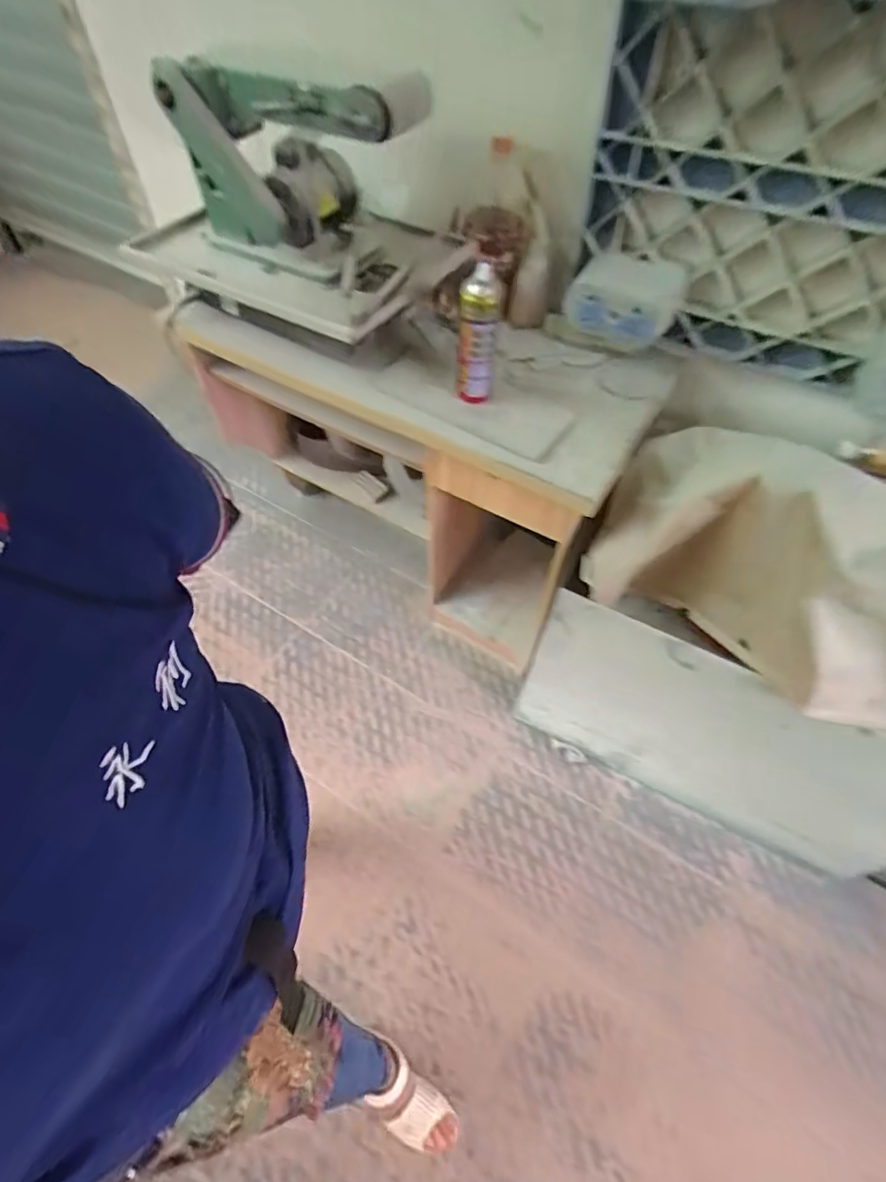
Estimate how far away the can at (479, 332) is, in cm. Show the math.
Edge pixels: (485, 258), (472, 404)
Physical span ≈ 24.2 cm
Apparent span = √((485 − 472)² + (404 − 258)²) = 147 px
Focal length ≈ 550 px
Depth = focal length × physical span / apparent span = 550 × 24.2 / 147 = 90.5 cm
